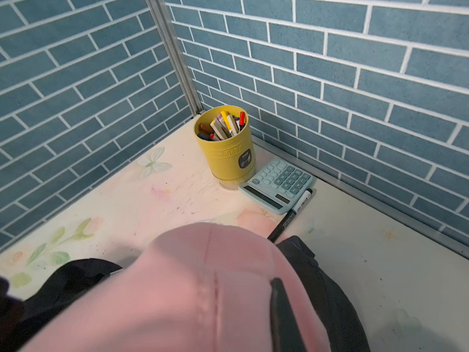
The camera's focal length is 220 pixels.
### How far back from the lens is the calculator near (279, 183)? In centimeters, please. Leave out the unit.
51.8

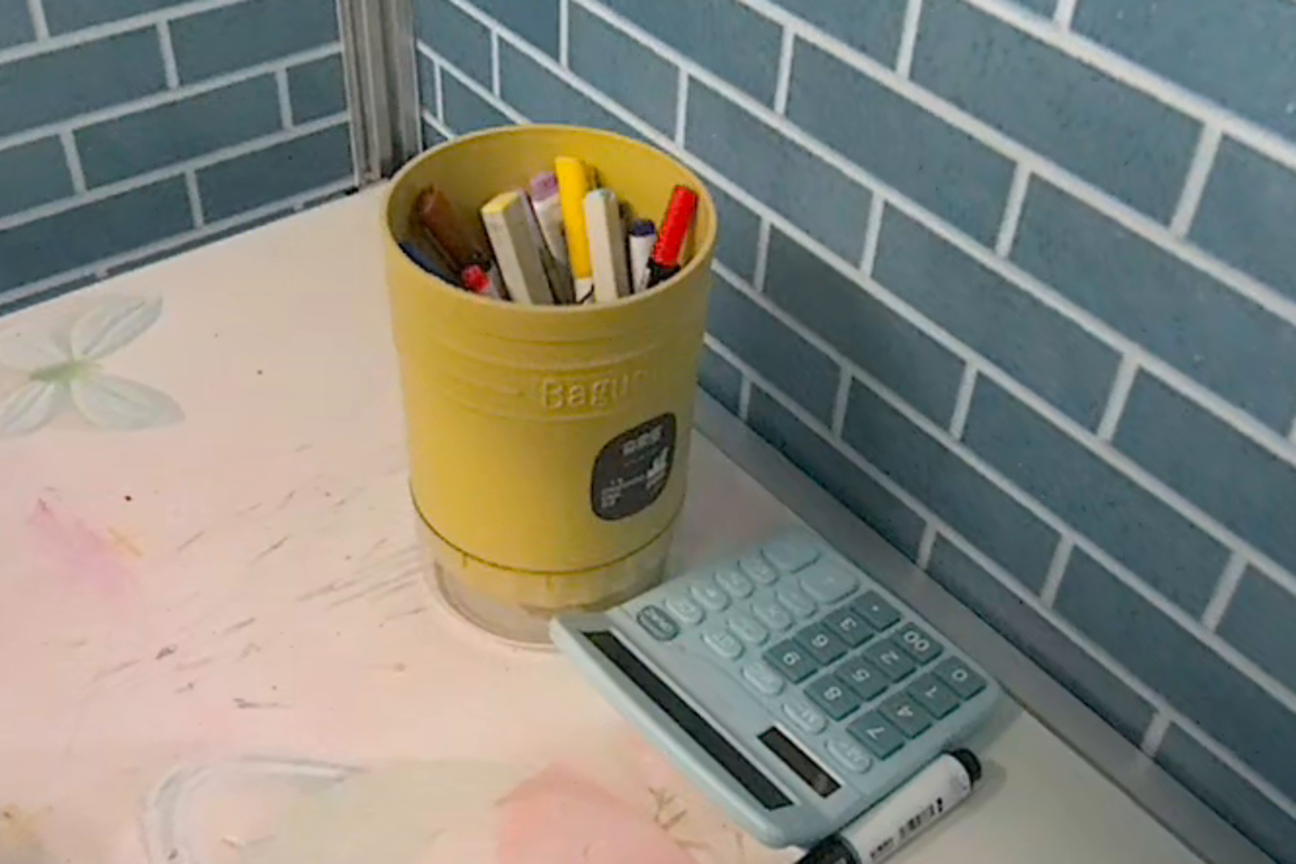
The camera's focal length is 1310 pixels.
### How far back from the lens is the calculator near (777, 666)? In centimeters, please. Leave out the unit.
50.2

